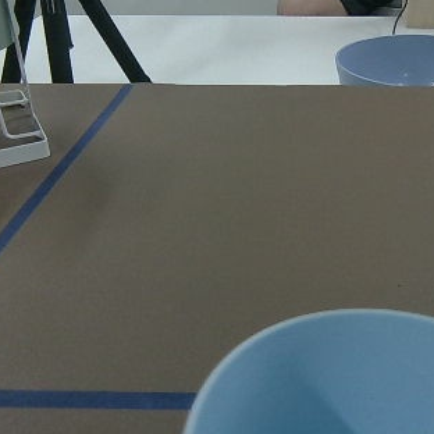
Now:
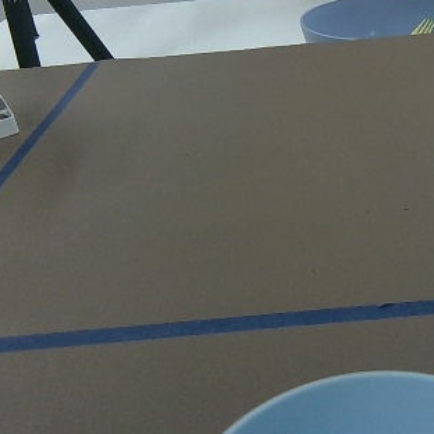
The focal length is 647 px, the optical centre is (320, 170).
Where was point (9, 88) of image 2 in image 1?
[42, 106]
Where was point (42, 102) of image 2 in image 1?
[74, 124]
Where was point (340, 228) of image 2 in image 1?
[370, 302]
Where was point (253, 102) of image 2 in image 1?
[286, 146]
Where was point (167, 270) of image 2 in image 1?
[193, 331]
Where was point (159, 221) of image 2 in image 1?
[186, 274]
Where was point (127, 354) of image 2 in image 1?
[148, 424]
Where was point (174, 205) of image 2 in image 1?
[202, 256]
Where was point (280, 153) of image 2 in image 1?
[311, 208]
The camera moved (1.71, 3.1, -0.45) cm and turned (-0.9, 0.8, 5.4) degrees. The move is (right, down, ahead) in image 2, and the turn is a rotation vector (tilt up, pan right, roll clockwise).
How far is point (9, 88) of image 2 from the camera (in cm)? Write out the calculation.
In image 1: (42, 106)
Lens distortion: small
Corrected for the turn = (42, 106) rotated by (0.9, -0.8, -5.4) degrees = (26, 122)
Parallax in y = 122 - 88 = 34 px
Pixels from centre = 122 - 170 = -48 px
Depth = (focal length · move down - pixels from centre · move ahead) / parallax = (647 · 3.1 - (-48) · (-0.45)) / 34 = (2005.7 - 21.6) / 34 = 1984.1 / 34 = 58.4 cm
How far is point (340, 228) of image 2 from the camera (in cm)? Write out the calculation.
In image 1: (370, 302)
Lens distortion: small
Corrected for the turn = (370, 302) rotated by (0.9, -0.8, -5.4) degrees = (372, 286)
Parallax in y = 286 - 228 = 58 px
Pixels from centre = 286 - 170 = 116 px
Depth = (focal length · move down - pixels from centre · move ahead) / parallax = (647 · 3.1 - 116 · (-0.45)) / 58 = (2005.7 - (-52.2)) / 58 = 2057.9 / 58 = 35.5 cm
